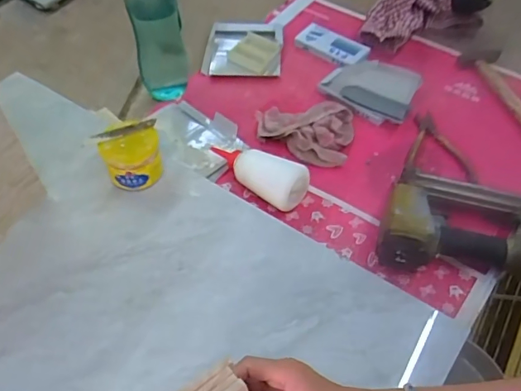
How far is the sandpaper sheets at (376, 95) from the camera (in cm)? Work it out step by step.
Opposite edges: (322, 79), (406, 117)
True size ~ 15.1 cm
Size in pixels = sqrt((406 - 322)**2 + (117 - 79)**2) = 92 px
Focal length ~ 470 px
Distance from the camera = focal length * true size / size in pixels = 470 * 15.1 / 92 = 77.1 cm
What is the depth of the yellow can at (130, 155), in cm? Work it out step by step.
Opposite edges: (130, 121), (130, 190)
True size ~ 9.4 cm
Size in pixels = 190 - 121 = 69 px
Distance from the camera = focal length * true size / size in pixels = 470 * 9.4 / 69 = 64.0 cm
